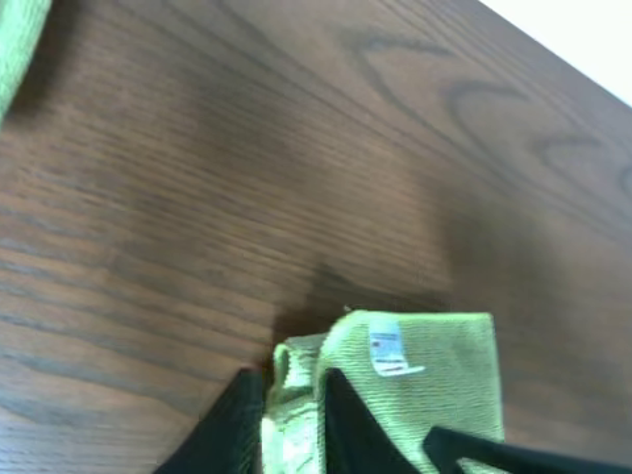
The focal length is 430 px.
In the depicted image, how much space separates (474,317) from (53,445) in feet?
0.76

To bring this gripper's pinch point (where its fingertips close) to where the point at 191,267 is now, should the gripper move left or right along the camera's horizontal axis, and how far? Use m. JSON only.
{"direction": "left", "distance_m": 0.056}

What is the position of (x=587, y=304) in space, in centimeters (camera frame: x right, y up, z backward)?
(24.1, -6.0, -39.6)

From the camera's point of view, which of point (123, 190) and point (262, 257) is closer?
point (123, 190)

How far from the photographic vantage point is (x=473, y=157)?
0.34m

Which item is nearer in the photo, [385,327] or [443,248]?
[385,327]

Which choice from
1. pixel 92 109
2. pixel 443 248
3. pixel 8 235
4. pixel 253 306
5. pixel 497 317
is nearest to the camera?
pixel 8 235

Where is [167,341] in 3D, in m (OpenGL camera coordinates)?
(-0.073, -0.051, -0.204)

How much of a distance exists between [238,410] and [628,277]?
48.5cm

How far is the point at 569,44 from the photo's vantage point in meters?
0.42

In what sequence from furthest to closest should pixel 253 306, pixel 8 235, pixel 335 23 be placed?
pixel 335 23 → pixel 253 306 → pixel 8 235

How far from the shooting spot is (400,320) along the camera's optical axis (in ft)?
0.79

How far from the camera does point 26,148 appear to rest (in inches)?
7.15

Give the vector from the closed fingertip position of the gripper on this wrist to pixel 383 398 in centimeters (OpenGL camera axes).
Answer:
(4.1, -4.7, -12.2)

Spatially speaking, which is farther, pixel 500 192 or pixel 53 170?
pixel 500 192

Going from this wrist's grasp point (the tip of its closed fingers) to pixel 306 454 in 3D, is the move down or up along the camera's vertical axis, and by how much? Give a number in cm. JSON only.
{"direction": "down", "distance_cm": 6.4}

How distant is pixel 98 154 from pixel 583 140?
429 mm

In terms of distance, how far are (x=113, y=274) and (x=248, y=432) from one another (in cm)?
14.5

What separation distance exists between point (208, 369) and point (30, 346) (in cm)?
8.1

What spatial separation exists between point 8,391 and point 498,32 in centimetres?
42.6

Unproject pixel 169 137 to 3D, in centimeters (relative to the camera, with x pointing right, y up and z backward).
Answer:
(-7.6, 5.1, -21.6)

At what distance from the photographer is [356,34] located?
291 millimetres

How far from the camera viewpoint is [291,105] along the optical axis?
0.26 m

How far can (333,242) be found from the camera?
261 mm

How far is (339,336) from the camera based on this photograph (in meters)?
0.22

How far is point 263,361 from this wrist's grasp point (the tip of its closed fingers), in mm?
140

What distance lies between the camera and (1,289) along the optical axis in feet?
0.56
